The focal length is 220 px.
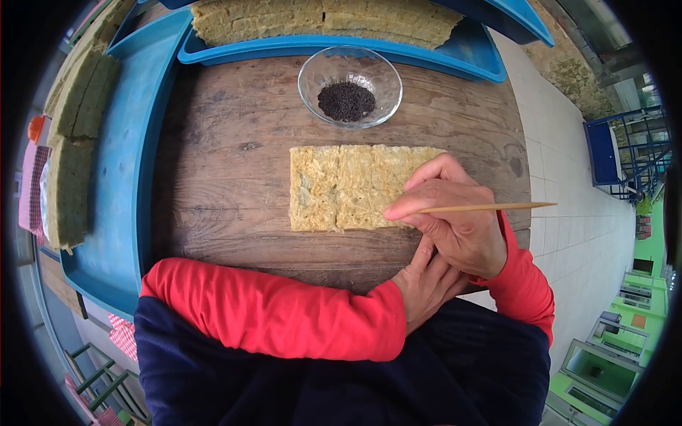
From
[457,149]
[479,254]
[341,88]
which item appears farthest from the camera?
[457,149]

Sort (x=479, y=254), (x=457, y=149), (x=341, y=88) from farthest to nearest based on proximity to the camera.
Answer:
(x=457, y=149), (x=341, y=88), (x=479, y=254)

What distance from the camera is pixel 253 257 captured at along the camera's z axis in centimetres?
19.4

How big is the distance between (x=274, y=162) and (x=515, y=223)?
12.43 inches

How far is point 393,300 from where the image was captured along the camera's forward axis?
0.543 feet

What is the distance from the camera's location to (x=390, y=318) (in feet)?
0.514

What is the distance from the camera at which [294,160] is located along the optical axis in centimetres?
18.1

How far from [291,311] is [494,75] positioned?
0.335 meters

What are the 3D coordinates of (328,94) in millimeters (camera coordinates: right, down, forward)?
(-19, -122, 194)

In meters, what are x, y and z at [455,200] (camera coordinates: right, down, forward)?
(0.071, -0.010, 0.129)

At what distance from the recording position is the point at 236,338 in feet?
0.422

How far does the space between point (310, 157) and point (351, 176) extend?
1.55 inches

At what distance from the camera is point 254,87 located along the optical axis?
0.633 feet

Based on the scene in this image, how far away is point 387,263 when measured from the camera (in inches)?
8.37

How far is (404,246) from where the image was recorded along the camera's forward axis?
0.215 m

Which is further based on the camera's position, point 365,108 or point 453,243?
point 365,108

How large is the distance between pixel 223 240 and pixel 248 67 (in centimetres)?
19.7

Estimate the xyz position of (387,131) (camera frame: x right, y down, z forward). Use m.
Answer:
(0.042, -0.088, 0.214)

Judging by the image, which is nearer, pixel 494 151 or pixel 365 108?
pixel 365 108

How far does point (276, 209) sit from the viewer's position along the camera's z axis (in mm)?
198

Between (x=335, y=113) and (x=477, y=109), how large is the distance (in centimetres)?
19.6

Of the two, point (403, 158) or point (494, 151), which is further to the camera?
point (494, 151)

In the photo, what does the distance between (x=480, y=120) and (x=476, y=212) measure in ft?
0.607
